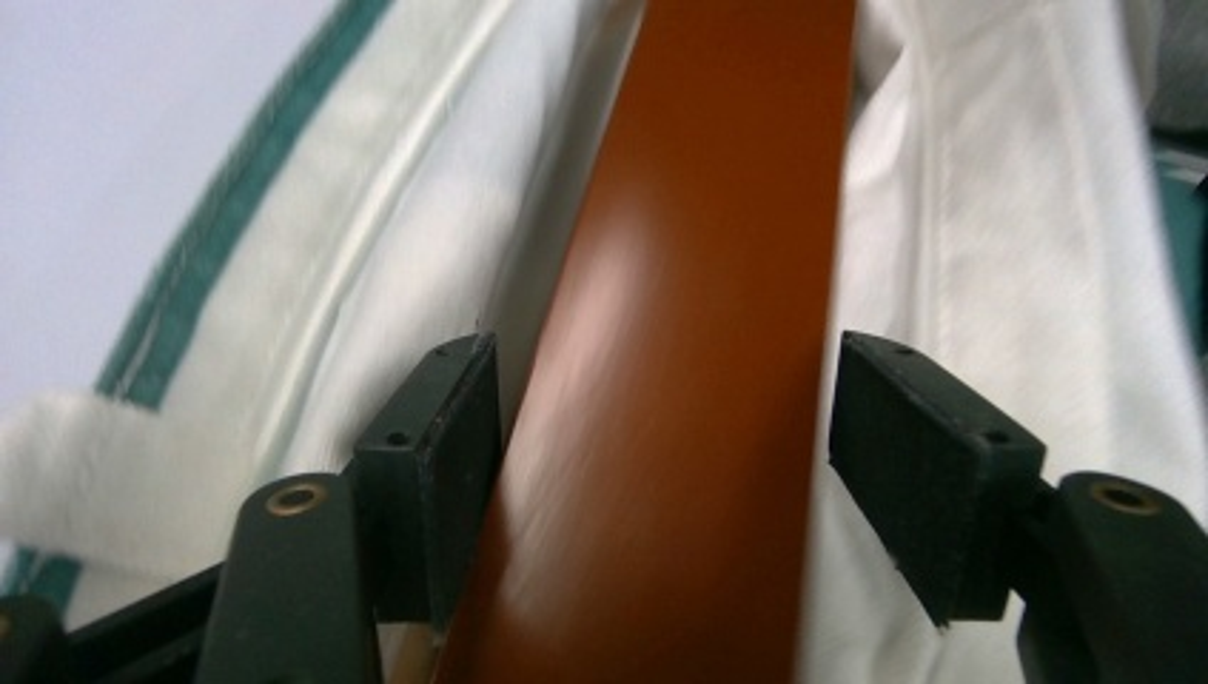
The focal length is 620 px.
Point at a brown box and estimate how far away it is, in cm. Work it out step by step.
Position in the image: (685, 374)
Opposite edges: (544, 331), (819, 358)
Size in pixels = √((819 - 544)² + (358 - 331)²) = 276 px
Actual size ≈ 4.1 cm
Depth = focal length · actual size / size in pixels = 620 · 4.1 / 276 = 9.2 cm
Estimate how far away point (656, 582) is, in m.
0.080
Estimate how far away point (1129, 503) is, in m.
0.062
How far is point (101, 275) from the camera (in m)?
0.177
